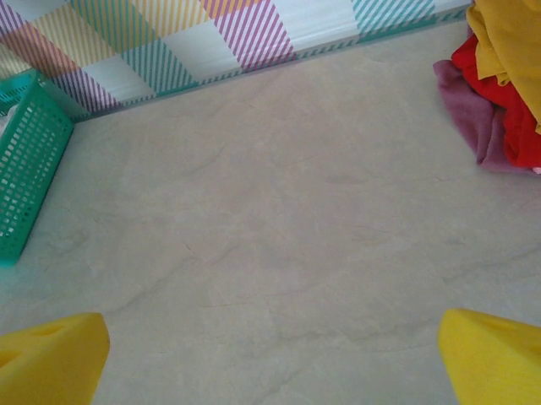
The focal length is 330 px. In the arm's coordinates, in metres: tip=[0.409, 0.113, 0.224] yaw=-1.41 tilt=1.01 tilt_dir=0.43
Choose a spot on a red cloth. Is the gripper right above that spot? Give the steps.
Red cloth: at (521, 141)
Going straight down, the gripper lands at: (376, 363)
Gap right in the picture ≈ 0.129 m
Gap up in the picture ≈ 0.136 m
Picture right, in the arm's axes = (cos(yaw), sin(yaw)) = (cos(-1.41), sin(-1.41)) = (0.160, -0.987)
Picture up, in the arm's axes = (-sin(yaw), cos(yaw)) = (0.987, 0.160)
Move = gap right * picture right + gap up * picture up = 0.129 * (0.160, -0.987) + 0.136 * (0.987, 0.160) = (0.155, -0.106) m
Target = tip + move = (0.409, 0.113) + (0.155, -0.106) = (0.564, 0.007) m
Length of the move = sqrt(0.155^2 + (-0.106)^2) = 0.188 m
Lined up (within 0.02 m)? 0.188 >= 0.02, so no
